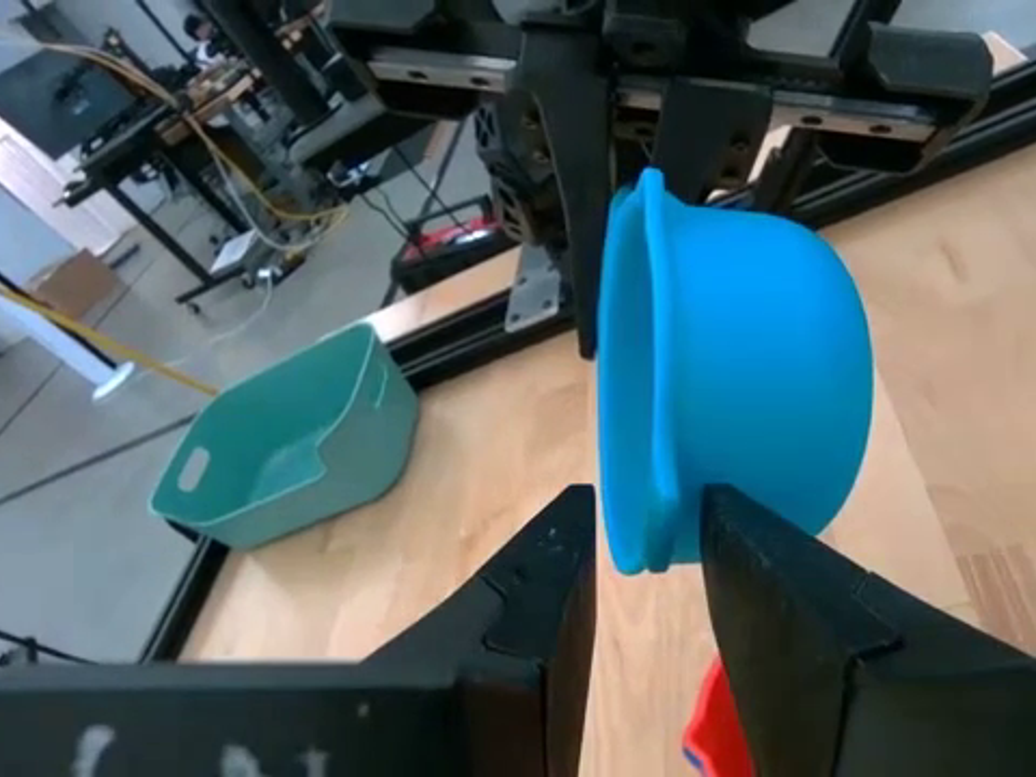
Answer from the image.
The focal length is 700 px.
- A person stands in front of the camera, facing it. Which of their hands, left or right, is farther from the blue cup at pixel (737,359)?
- Right
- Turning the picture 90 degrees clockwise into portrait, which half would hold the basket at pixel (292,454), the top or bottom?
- Top
